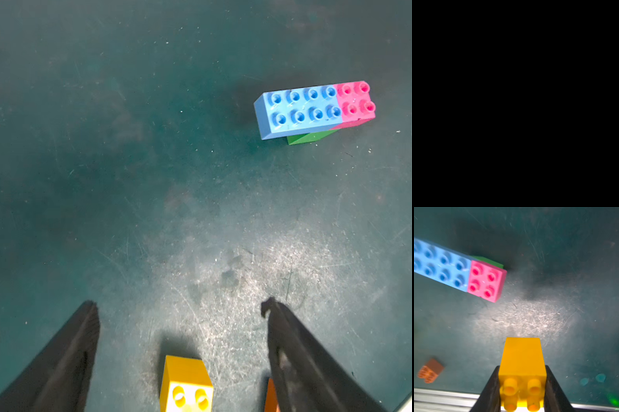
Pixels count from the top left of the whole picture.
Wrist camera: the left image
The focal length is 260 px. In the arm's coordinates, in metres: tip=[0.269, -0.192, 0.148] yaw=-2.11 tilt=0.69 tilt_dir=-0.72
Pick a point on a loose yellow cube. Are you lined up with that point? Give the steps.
Loose yellow cube: at (186, 385)
Going straight down, the gripper lands at: (159, 269)
Gap right in the picture ≈ 0.017 m
Gap up in the picture ≈ -0.067 m
Picture right, in the arm's axes = (cos(yaw), sin(yaw)) = (cos(-2.11), sin(-2.11)) = (-0.513, -0.858)
Picture up, in the arm's axes = (-sin(yaw), cos(yaw)) = (0.858, -0.513)
Move = gap right * picture right + gap up * picture up = 0.017 * (-0.513, -0.858) + (-0.067) * (0.858, -0.513) = (-0.066, 0.020) m
Goal = tip + move = (0.269, -0.192) + (-0.066, 0.020) = (0.203, -0.172) m
Distance to move = sqrt((-0.066)^2 + 0.020^2) = 0.069 m
Lined up (within 0.02 m)? 0.069 >= 0.02, so no
